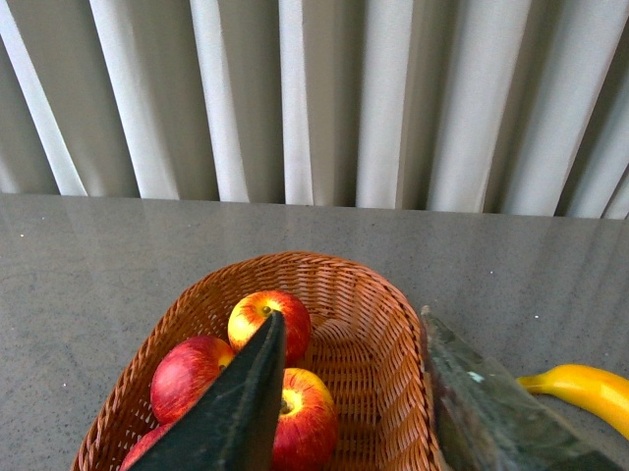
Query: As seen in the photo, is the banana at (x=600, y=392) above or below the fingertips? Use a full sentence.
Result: In the photo, the banana at (x=600, y=392) is below the fingertips.
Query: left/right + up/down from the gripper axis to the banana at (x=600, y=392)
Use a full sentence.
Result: To line the gripper up with the banana at (x=600, y=392) in its own frame, it should move 0.236 metres to the right and 0.208 metres down.
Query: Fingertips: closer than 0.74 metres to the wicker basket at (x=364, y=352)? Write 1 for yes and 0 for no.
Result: 1
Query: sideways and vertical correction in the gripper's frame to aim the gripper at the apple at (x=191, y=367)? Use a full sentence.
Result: The sideways and vertical offset from the gripper's axis to the apple at (x=191, y=367) is 0.096 metres to the left and 0.149 metres down.
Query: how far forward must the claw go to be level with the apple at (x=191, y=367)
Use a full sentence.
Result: Moving straight along its axis, the tool tip reaches the level of the apple at (x=191, y=367) after 0.120 metres.
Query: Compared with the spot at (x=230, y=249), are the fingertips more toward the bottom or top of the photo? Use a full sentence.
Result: The fingertips are closer to the bottom edge than the spot at (x=230, y=249).
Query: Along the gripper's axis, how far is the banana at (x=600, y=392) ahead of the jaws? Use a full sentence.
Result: The forward distance from the fingertips along the gripper's axis to the banana at (x=600, y=392) is 0.145 metres.
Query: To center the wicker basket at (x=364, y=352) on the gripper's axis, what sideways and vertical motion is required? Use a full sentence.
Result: In the end effector's frame, pointing the fingers straight at the wicker basket at (x=364, y=352) calls for a shift of 0.042 metres to the right and 0.221 metres down.
